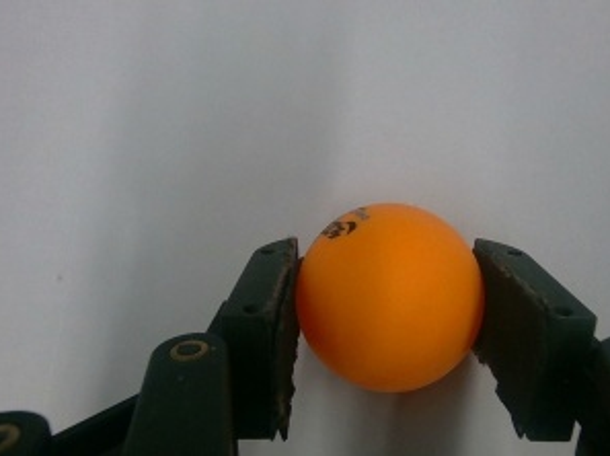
The bright orange ball measures 34 millimeters across.
In this image, the depth of the bright orange ball is roughly 72 millimeters.
